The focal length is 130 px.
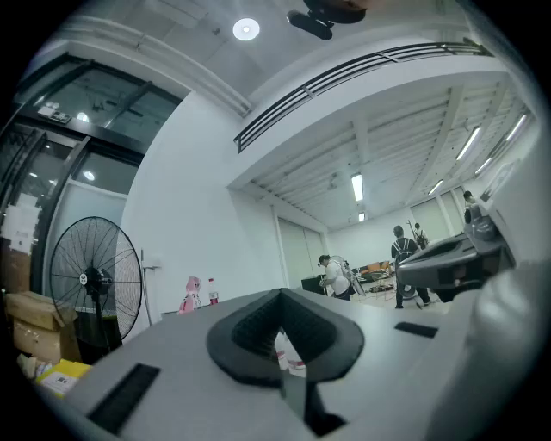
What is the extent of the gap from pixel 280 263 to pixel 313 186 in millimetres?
1798

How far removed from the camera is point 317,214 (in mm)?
4311

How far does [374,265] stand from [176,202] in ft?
21.14

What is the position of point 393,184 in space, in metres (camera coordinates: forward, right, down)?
(2.954, 3.398, -1.100)

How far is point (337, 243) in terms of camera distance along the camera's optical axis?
18.084 ft

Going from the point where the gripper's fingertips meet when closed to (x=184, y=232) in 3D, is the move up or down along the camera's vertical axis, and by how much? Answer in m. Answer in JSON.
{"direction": "down", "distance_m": 0.059}

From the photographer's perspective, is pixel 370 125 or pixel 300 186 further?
pixel 300 186

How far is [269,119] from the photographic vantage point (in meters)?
1.93

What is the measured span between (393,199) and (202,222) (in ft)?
19.46

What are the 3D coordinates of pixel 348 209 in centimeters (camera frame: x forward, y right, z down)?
(430.5, 254.6, -45.6)

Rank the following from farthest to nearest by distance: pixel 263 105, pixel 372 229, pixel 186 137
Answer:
pixel 372 229
pixel 263 105
pixel 186 137

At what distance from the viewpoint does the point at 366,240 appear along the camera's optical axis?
4.90 m

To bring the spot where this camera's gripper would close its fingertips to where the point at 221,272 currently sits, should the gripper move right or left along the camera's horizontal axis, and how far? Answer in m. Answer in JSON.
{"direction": "left", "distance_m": 0.666}

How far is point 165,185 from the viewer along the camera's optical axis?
1150 millimetres

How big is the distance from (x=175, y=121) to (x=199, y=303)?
7.915 ft

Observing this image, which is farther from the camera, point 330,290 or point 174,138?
point 330,290

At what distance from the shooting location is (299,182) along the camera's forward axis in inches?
100.17

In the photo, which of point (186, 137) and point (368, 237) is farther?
point (368, 237)

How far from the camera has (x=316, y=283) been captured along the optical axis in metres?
2.57

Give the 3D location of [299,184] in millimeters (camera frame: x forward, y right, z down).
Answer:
(2629, 460, -788)

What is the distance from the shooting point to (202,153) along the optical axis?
1685 millimetres

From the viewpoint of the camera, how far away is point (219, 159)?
6.336ft

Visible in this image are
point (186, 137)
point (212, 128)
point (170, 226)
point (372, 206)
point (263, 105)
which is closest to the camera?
point (170, 226)

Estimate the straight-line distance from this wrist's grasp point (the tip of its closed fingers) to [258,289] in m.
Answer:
1.93

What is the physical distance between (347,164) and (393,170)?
150.2cm

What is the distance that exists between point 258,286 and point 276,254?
0.75 metres

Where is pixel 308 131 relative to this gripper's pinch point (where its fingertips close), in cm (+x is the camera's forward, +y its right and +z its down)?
(113.6, 34.1, -106.4)
